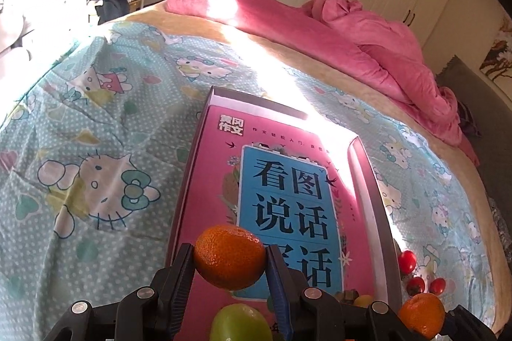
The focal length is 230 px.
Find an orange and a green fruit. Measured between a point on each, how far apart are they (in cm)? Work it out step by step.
Orange: pixel (229, 255), depth ≈ 10.4 cm
Green fruit: pixel (241, 340), depth ≈ 11.5 cm
Gap across the image ≈ 6.0 cm
Depth gap = 11.5 - 10.4 = 1.1 cm
Straight-line distance = √(gap across the image² + depth gap²) = √(6.0² + 1.1²) = 6.1 cm
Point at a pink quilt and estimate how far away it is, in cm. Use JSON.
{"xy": [378, 51], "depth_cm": 61.1}
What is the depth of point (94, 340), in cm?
5.5
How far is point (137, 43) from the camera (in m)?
0.307
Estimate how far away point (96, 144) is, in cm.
21.0
